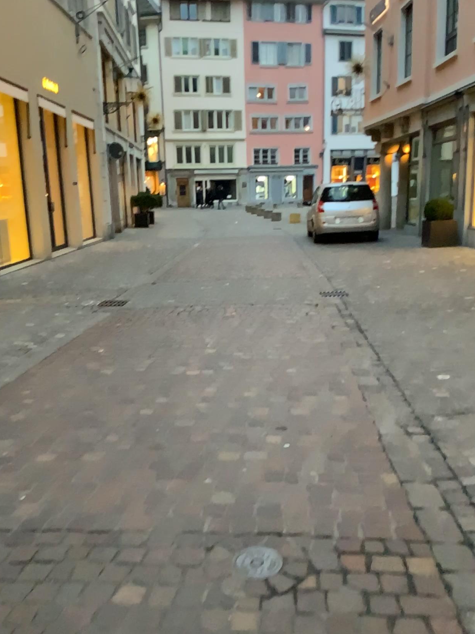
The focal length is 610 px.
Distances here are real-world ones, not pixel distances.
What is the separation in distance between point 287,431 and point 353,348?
68.2 inches

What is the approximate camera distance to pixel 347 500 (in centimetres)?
258

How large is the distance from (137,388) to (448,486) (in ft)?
7.12

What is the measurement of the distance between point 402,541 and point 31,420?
2315mm

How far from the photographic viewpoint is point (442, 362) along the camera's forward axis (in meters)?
4.41

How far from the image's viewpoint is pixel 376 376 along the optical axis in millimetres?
4218

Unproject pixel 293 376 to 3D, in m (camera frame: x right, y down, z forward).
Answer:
(0.39, 0.42, 4.26)

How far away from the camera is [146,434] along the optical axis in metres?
3.34

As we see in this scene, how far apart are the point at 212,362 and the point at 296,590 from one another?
2713 mm

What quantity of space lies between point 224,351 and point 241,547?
273 centimetres

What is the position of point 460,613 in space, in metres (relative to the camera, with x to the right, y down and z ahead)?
(0.70, 0.93, 1.89)

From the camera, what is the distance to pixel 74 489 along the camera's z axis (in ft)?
8.99

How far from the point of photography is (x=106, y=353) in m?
4.97

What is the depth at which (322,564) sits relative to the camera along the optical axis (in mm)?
2139

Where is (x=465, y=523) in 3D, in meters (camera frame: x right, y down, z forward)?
(0.91, 0.82, 2.40)

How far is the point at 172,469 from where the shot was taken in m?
2.91

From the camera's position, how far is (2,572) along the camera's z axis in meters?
2.16

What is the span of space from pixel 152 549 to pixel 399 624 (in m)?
0.91
